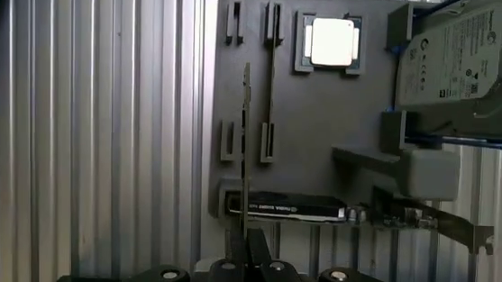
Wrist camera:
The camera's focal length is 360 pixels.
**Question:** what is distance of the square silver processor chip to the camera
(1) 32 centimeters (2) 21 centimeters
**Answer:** 1

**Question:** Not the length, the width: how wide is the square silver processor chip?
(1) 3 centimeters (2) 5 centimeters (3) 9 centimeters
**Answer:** 2

